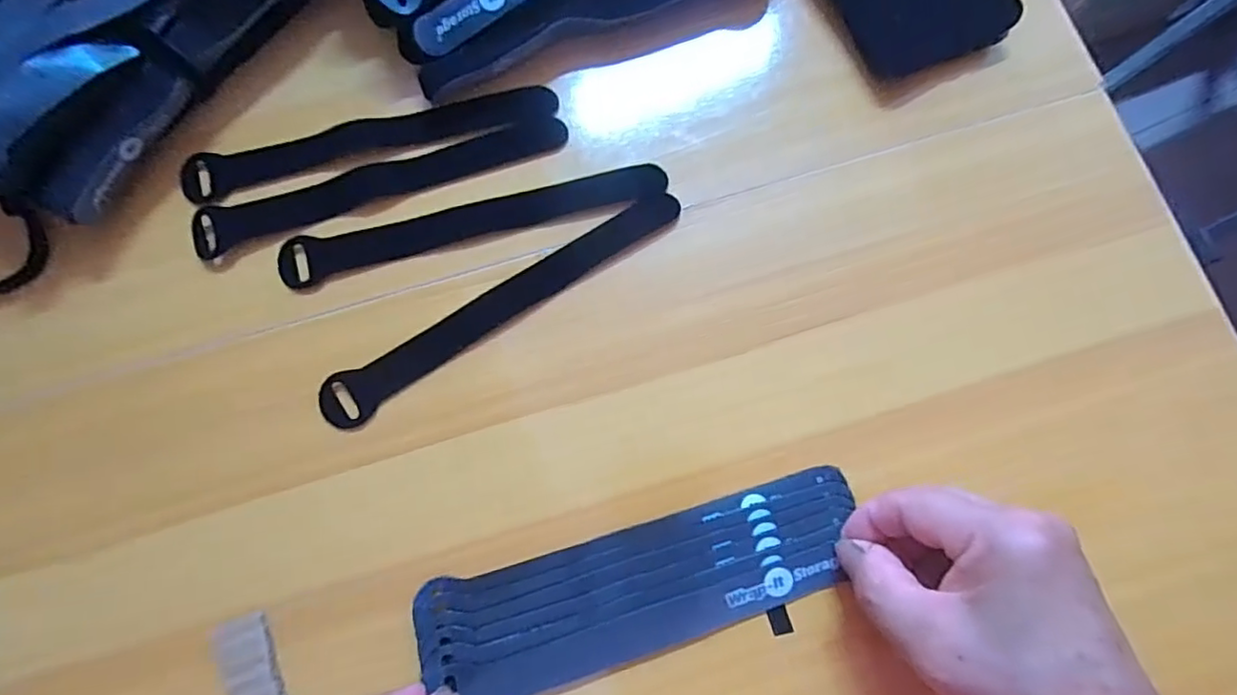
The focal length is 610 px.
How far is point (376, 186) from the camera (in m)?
0.314
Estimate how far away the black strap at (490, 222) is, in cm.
31.4
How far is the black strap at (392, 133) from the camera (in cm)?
32.1
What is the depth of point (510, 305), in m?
0.299
